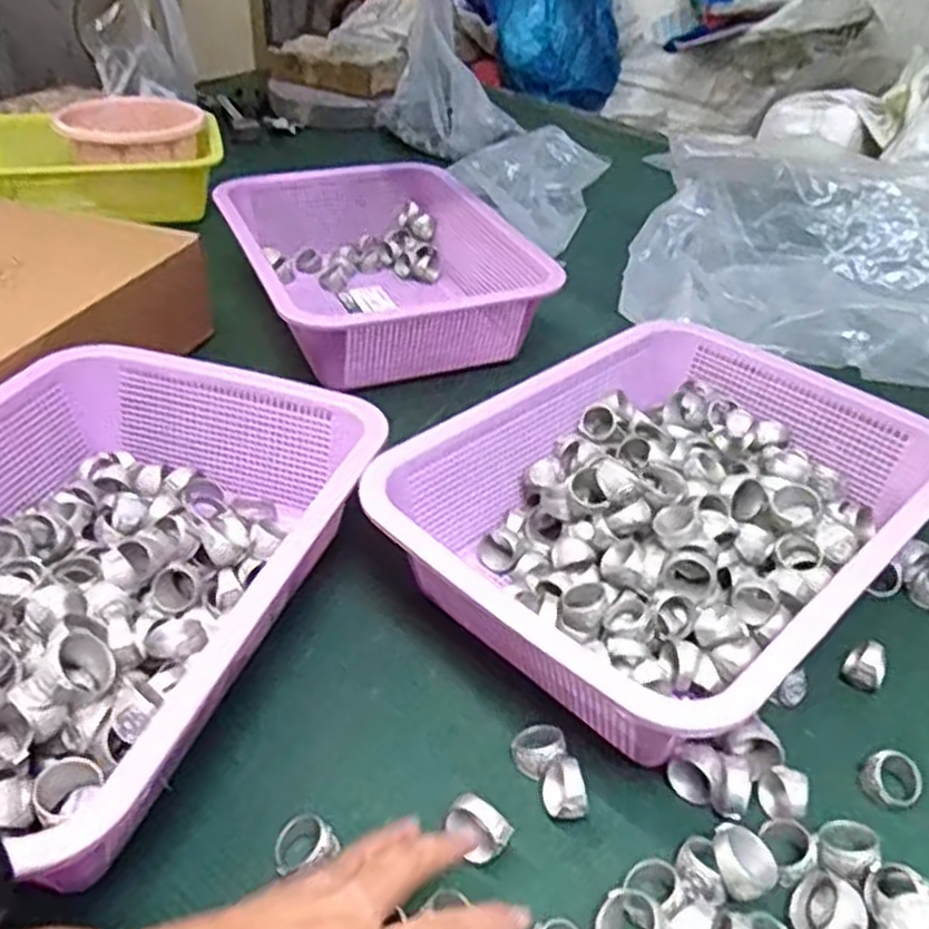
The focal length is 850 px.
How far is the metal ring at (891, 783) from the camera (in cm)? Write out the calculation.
Edges: (858, 778), (922, 778)
Physical span ~ 3.0 cm
Span in pixels = 922 - 858 = 64 px
Depth = focal length * physical span / span in pixels = 850 * 3.0 / 64 = 39.8 cm
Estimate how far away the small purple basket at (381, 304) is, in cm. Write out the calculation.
Edges: (253, 271), (565, 271)
Physical span ~ 27.5 cm
Span in pixels = 565 - 253 = 312 px
Depth = focal length * physical span / span in pixels = 850 * 27.5 / 312 = 74.9 cm
